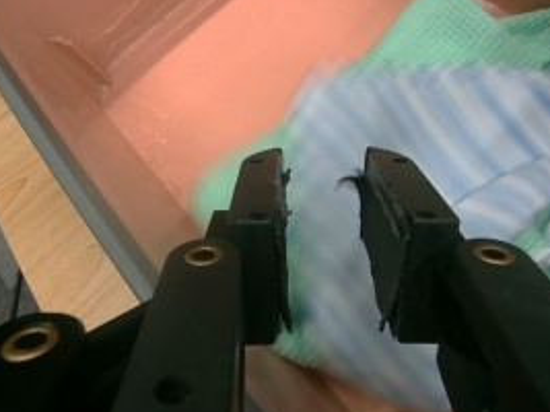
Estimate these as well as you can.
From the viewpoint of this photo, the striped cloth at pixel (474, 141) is 0.162 m away.
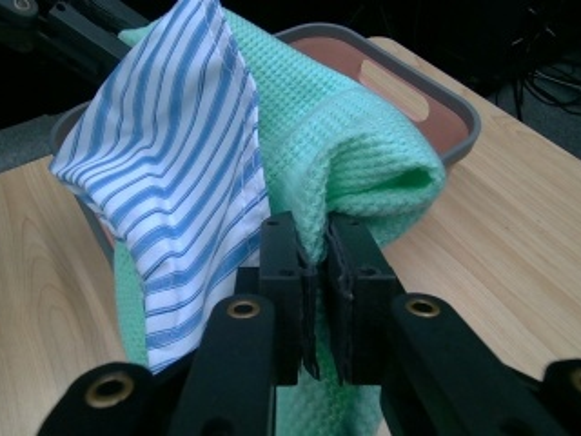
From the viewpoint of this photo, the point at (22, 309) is 0.283 m away.
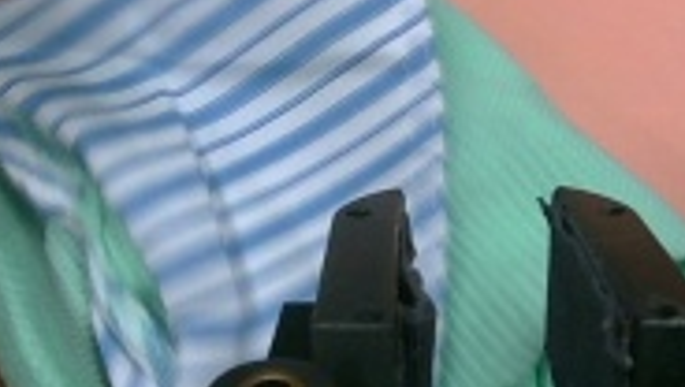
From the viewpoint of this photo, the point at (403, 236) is 0.094 m away.
